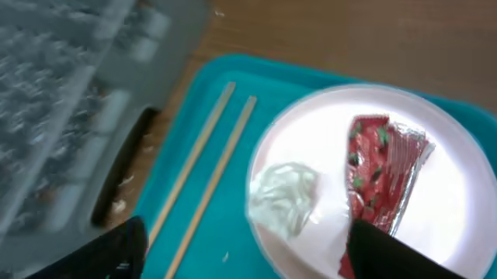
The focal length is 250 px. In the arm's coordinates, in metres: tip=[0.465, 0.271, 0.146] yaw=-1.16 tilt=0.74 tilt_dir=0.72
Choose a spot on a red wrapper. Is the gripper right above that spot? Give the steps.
Red wrapper: pixel (381, 174)
Going straight down, the gripper lands at: (289, 217)
Error right in the picture ≈ 0.078 m
Error up in the picture ≈ 0.035 m
Picture right, in the arm's axes = (cos(yaw), sin(yaw)) = (cos(-1.16), sin(-1.16)) = (0.399, -0.917)
Picture up, in the arm's axes = (-sin(yaw), cos(yaw)) = (0.917, 0.399)
Move = error right * picture right + error up * picture up = 0.078 * (0.399, -0.917) + 0.035 * (0.917, 0.399) = (0.063, -0.058) m
New position = tip + move = (0.465, 0.271) + (0.063, -0.058) = (0.528, 0.213) m
Length of the move = sqrt(0.063^2 + (-0.058)^2) = 0.086 m
Lined up (within 0.02 m)? 0.086 >= 0.02, so no
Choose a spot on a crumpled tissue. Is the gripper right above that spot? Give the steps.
Crumpled tissue: pixel (283, 197)
Going straight down, the gripper lands at: (289, 217)
Error right in the picture ≈ -0.004 m
Error up in the picture ≈ 0.018 m
Picture right, in the arm's axes = (cos(yaw), sin(yaw)) = (cos(-1.16), sin(-1.16)) = (0.399, -0.917)
Picture up, in the arm's axes = (-sin(yaw), cos(yaw)) = (0.917, 0.399)
Move = error right * picture right + error up * picture up = -0.004 * (0.399, -0.917) + 0.018 * (0.917, 0.399) = (0.015, 0.011) m
New position = tip + move = (0.465, 0.271) + (0.015, 0.011) = (0.480, 0.282) m
Length of the move = sqrt(0.015^2 + 0.011^2) = 0.019 m
Lined up (within 0.02 m)? 0.019 < 0.02, so yes
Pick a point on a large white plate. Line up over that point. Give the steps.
Large white plate: pixel (450, 232)
Going straight down, the gripper lands at: (289, 217)
Error right in the picture ≈ 0.120 m
Error up in the picture ≈ -0.009 m
Picture right, in the arm's axes = (cos(yaw), sin(yaw)) = (cos(-1.16), sin(-1.16)) = (0.399, -0.917)
Picture up, in the arm's axes = (-sin(yaw), cos(yaw)) = (0.917, 0.399)
Move = error right * picture right + error up * picture up = 0.120 * (0.399, -0.917) + (-0.009) * (0.917, 0.399) = (0.040, -0.114) m
New position = tip + move = (0.465, 0.271) + (0.040, -0.114) = (0.505, 0.157) m
Length of the move = sqrt(0.040^2 + (-0.114)^2) = 0.121 m
Lined up before the move (within 0.02 m)? 0.121 >= 0.02, so no
